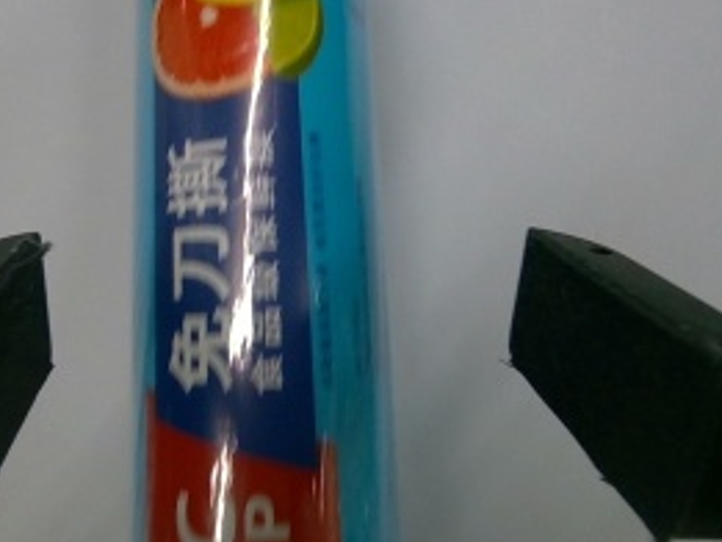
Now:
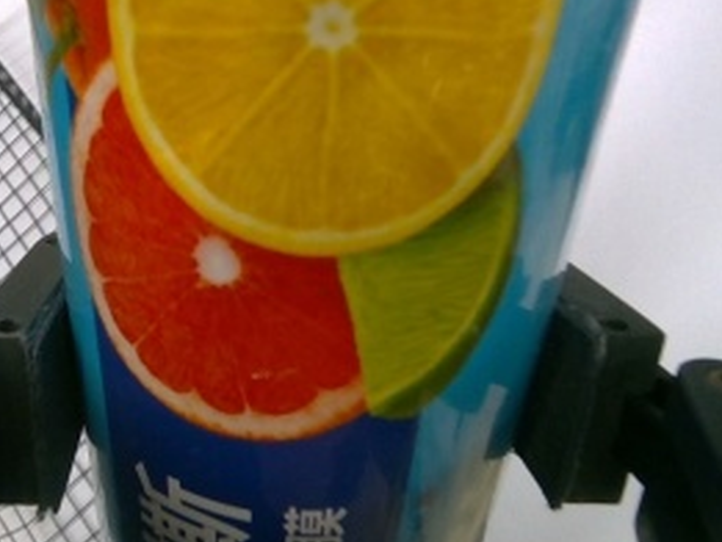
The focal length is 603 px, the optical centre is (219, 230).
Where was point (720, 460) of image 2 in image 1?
on the gripper
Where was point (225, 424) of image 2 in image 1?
moved
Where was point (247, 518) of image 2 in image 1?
moved
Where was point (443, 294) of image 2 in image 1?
moved
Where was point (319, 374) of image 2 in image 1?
moved
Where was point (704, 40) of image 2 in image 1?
out of view
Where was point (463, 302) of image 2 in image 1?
moved
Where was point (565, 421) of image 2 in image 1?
on the gripper
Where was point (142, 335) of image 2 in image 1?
on the gripper
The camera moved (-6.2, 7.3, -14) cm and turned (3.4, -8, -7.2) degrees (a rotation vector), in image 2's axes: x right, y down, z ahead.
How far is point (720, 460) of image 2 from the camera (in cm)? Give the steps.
Match in image 1: it moves with the camera, so can't triangulate
Depth ~ 5.5 cm
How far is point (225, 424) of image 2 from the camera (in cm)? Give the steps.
Match in image 1: it moved, so can't triangulate
Depth ~ 6.3 cm
